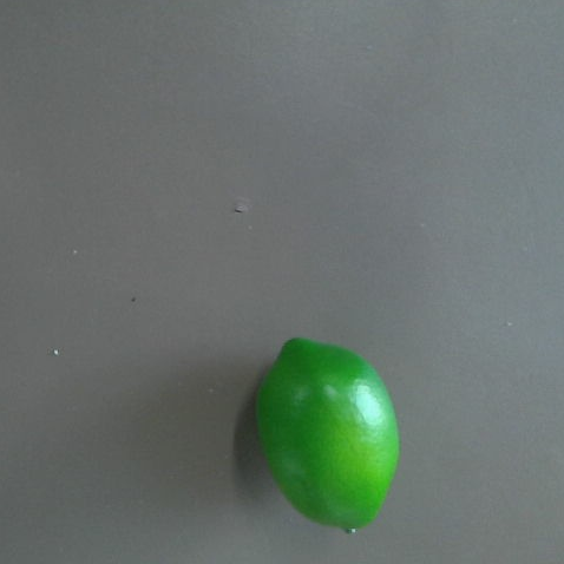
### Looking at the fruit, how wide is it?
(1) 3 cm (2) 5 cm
2

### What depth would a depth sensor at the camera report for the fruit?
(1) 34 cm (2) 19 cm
2

